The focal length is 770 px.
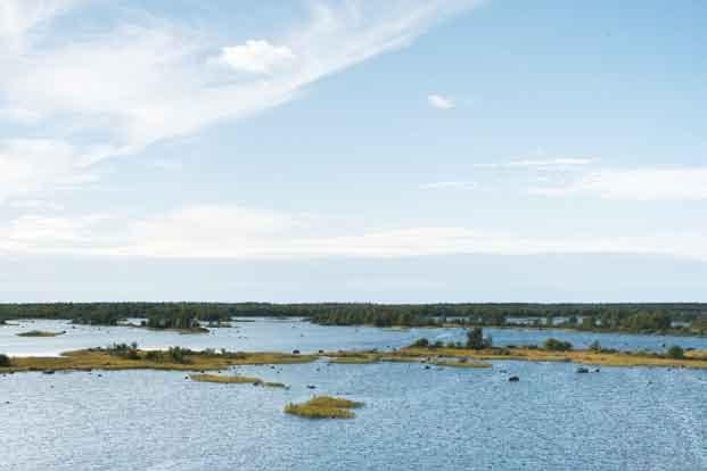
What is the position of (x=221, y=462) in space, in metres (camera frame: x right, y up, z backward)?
(-12.71, -21.85, -74.00)

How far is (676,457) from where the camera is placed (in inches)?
3147

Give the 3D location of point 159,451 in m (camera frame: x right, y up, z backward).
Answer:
(-19.78, -22.05, -78.62)

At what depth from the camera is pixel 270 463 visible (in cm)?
7381

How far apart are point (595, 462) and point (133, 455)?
46130 mm

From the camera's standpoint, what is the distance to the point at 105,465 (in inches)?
2842

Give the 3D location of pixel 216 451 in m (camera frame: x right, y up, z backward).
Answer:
(-14.05, -22.19, -79.12)

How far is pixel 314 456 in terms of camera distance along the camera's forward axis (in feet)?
251

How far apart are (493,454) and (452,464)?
7110 mm

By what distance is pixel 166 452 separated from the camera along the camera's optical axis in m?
78.1

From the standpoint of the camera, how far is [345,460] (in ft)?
247

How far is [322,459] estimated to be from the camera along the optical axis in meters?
75.6

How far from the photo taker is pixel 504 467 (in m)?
74.2

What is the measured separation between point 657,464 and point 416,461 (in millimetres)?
24076

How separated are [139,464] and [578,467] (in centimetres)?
4223

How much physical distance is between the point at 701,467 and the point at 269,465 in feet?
139

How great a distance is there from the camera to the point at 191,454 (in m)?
77.3

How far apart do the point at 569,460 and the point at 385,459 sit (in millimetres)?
18834
